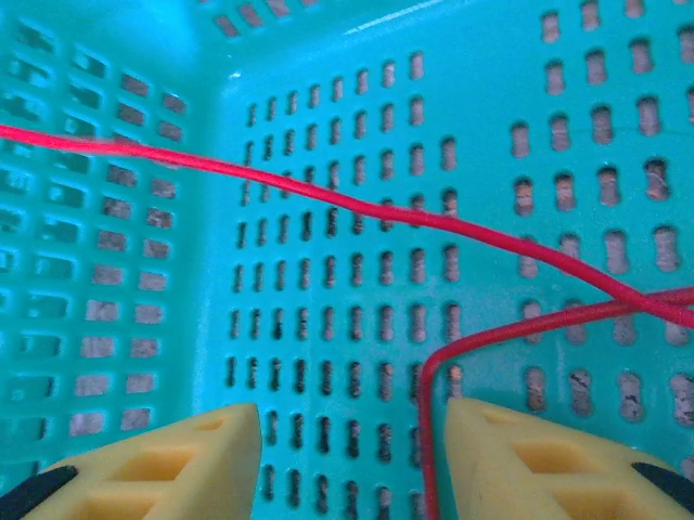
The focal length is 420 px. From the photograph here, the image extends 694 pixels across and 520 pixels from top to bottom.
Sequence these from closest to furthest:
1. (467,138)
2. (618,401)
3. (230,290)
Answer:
(618,401)
(467,138)
(230,290)

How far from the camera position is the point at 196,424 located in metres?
0.080

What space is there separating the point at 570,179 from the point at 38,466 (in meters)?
0.159

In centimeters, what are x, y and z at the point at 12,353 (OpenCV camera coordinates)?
(-9.1, 2.5, 11.3)

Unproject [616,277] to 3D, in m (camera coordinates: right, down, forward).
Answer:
(0.057, 0.004, 0.089)

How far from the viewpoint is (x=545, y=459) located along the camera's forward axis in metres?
0.073

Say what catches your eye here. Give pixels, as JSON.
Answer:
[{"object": "loose red cable", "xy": [325, 195]}]

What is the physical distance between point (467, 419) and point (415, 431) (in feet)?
0.094

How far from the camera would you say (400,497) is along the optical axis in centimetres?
10.2

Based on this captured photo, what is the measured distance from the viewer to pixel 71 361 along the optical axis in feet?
0.402

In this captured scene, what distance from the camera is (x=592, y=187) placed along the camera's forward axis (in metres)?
0.094

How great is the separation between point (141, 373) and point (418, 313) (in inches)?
3.68

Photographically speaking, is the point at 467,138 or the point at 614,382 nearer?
the point at 614,382

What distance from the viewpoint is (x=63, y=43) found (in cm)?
12.6

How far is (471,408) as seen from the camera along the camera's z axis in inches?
3.31

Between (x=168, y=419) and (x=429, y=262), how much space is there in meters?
0.099

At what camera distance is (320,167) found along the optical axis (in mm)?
131

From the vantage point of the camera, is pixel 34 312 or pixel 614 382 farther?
pixel 34 312
